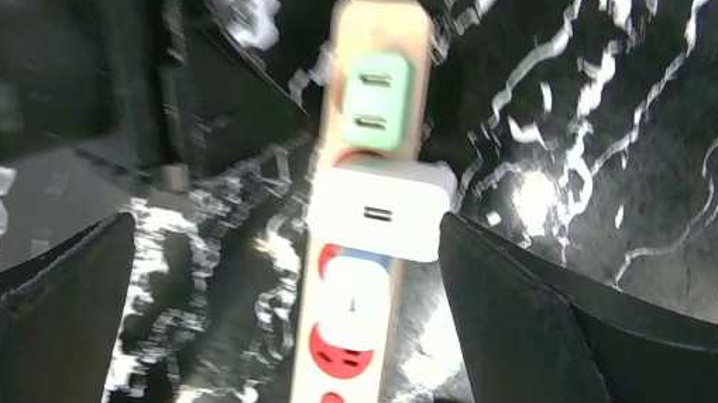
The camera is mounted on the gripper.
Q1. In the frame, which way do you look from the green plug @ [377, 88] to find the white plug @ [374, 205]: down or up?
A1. Down

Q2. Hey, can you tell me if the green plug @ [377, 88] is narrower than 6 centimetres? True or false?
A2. True

